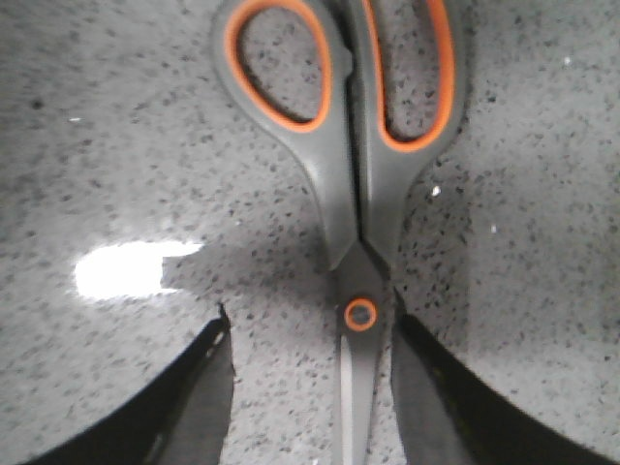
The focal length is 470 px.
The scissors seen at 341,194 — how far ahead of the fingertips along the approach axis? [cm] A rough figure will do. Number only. 5
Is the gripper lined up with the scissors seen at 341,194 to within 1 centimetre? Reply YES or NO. NO.
